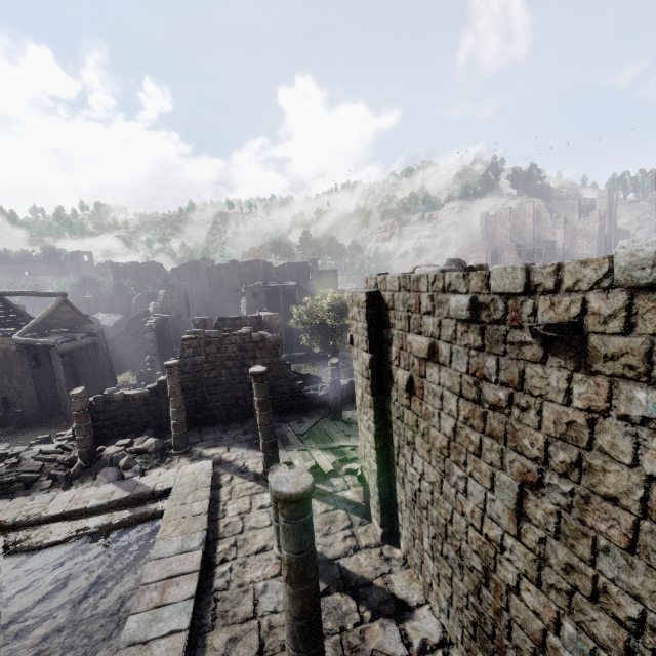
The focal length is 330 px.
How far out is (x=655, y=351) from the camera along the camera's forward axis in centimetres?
279

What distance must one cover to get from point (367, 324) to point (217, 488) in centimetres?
811

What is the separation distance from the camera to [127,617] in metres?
7.18

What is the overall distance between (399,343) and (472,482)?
9.63ft

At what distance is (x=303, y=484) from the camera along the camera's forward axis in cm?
459

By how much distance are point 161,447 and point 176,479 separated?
2910 millimetres

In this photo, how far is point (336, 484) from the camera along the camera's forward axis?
11.2 metres

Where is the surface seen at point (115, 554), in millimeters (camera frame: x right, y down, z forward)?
(-5856, 6223, 9031)

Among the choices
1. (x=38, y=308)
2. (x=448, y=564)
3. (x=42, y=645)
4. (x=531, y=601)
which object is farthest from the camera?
(x=38, y=308)

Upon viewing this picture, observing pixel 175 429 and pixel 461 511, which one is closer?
pixel 461 511

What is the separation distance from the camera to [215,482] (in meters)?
11.6

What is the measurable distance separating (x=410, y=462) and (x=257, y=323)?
714 inches

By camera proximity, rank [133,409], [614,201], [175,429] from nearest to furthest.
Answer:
[175,429], [133,409], [614,201]

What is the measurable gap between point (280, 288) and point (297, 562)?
132 feet

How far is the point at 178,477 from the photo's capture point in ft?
37.9

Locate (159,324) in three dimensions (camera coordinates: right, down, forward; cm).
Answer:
(-1560, -33, 3034)

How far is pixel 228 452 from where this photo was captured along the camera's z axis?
13789 millimetres

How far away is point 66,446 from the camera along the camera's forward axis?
13984mm

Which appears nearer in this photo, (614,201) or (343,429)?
(343,429)

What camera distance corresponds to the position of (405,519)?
7.76 m

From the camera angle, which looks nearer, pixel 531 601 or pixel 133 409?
pixel 531 601

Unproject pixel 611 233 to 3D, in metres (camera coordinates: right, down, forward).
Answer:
(52.22, -17.47, 60.44)

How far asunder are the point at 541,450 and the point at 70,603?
34.6ft
